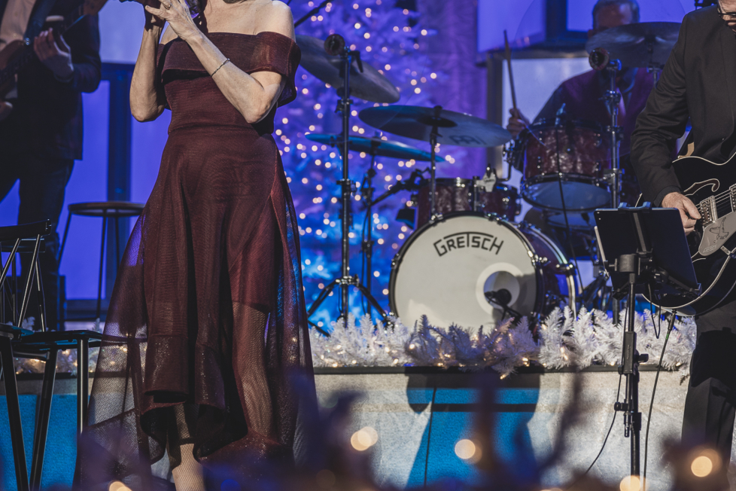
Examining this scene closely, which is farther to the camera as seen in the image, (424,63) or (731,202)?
(424,63)

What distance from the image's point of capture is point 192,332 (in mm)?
5618

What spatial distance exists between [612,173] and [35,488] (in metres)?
5.17

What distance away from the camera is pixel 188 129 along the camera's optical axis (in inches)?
229

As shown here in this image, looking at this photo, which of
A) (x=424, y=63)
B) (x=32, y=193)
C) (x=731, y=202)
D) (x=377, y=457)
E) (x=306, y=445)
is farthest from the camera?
(x=424, y=63)

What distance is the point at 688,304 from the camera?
6461 millimetres

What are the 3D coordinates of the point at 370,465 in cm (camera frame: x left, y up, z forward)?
(0, -18, 176)

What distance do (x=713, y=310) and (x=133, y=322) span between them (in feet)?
5.97

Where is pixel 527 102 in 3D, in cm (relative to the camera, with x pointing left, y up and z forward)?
(-132, 118, 1761)

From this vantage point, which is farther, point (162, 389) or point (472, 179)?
point (472, 179)

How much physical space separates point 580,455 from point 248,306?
2915 mm

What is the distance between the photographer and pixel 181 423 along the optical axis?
18.6ft

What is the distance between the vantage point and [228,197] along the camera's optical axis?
574 centimetres

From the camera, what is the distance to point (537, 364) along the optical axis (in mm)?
8310

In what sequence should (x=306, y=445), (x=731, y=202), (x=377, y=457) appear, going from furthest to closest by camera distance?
(x=377, y=457) > (x=731, y=202) > (x=306, y=445)

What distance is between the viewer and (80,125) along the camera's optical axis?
12.8 metres

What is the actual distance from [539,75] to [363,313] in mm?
3150

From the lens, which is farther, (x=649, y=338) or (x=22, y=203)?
(x=22, y=203)

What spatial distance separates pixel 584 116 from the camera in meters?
13.0

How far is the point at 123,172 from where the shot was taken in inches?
655

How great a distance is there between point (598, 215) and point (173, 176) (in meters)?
1.45

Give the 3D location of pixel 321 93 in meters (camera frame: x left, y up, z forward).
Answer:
(0.39, 1.30, 18.14)

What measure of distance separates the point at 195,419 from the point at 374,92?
23.0 feet
